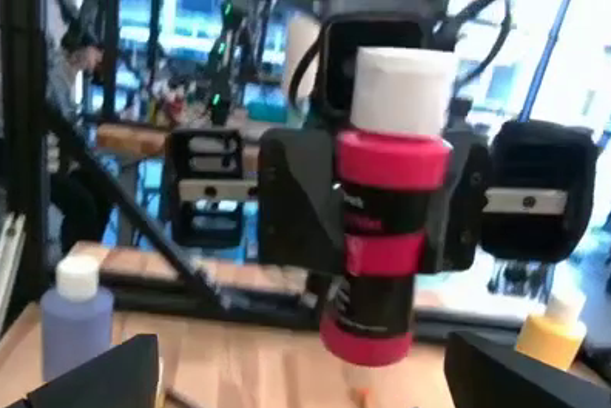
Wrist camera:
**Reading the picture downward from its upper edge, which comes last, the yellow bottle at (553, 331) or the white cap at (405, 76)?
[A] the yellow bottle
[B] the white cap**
A

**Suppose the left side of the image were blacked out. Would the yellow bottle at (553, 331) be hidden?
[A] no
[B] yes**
A

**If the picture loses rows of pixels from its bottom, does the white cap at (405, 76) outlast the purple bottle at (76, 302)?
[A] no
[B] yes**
B

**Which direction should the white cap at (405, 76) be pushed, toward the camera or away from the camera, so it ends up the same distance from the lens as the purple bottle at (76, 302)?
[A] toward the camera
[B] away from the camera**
B

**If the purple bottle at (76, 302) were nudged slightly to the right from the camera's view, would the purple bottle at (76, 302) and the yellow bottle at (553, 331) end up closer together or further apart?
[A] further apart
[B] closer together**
B

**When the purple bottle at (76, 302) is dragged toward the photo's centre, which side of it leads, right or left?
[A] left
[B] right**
B

